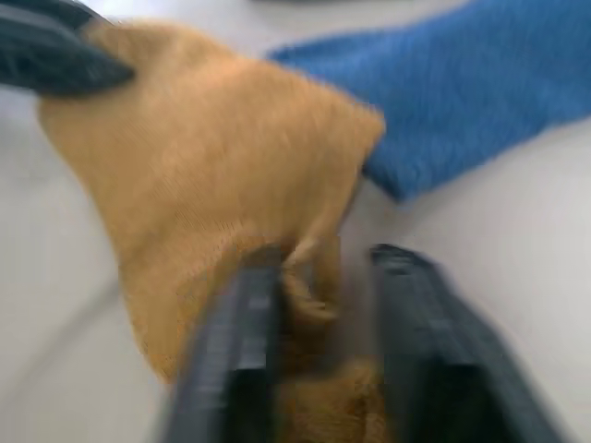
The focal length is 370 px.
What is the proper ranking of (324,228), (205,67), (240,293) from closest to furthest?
(240,293) < (324,228) < (205,67)

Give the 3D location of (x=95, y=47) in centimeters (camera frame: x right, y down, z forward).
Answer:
(-7.7, -6.9, 14.3)

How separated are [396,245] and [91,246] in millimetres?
98

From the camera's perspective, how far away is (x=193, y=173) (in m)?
0.109

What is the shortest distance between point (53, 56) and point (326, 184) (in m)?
0.113

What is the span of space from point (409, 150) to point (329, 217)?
32 millimetres

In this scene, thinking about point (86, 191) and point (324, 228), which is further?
point (86, 191)

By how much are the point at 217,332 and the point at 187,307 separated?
0.033 meters

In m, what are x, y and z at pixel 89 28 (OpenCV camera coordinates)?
(-0.081, -0.079, 0.146)

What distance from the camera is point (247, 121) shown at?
109 mm

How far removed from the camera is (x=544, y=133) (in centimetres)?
11.3

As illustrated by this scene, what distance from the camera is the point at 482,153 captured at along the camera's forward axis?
11.0 cm

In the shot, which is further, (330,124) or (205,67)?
(205,67)

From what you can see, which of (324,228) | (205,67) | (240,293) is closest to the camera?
(240,293)

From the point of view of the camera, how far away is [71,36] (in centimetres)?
13.4

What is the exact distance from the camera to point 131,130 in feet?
0.428

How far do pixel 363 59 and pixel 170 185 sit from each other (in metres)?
0.072

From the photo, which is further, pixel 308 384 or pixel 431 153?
pixel 431 153

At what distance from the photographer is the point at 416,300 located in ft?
0.224

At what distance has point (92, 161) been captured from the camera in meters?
0.133

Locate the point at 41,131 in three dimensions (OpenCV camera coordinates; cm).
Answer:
(-11.0, -4.0, 16.0)

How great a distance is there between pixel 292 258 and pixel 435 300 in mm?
34

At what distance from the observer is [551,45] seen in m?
0.113
